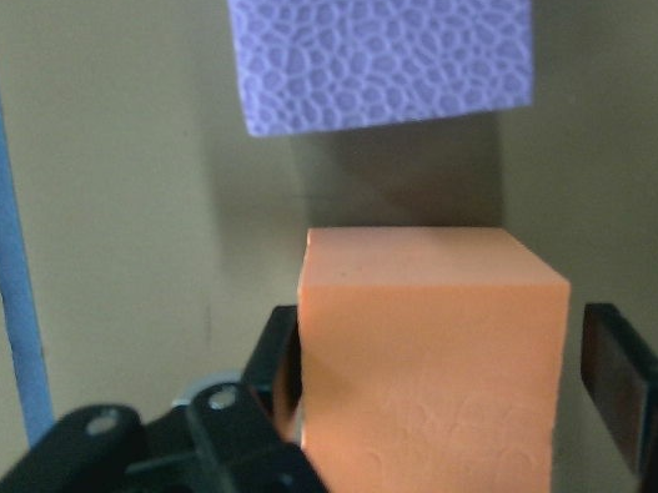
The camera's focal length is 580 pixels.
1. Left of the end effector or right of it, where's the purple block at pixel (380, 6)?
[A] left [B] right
A
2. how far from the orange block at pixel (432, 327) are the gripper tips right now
29mm
